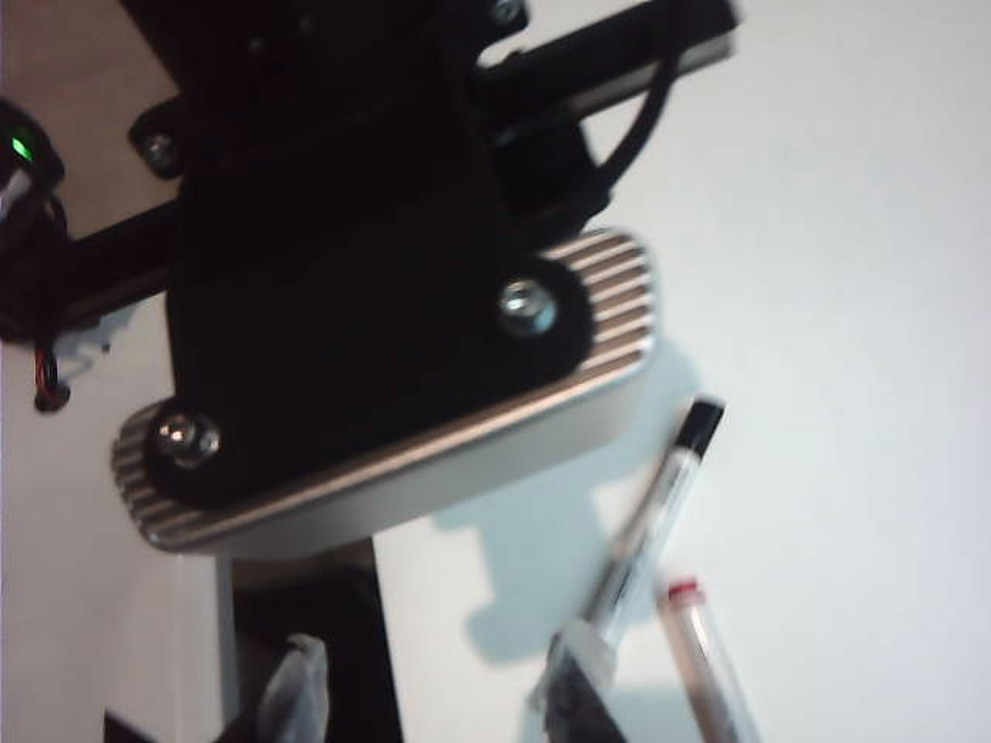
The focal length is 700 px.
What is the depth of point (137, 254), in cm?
16.7
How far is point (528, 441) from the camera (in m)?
0.093
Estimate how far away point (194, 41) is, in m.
0.122
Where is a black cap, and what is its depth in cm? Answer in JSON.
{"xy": [703, 418], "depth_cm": 33.7}
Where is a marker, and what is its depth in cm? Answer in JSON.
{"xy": [714, 689], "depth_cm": 28.6}
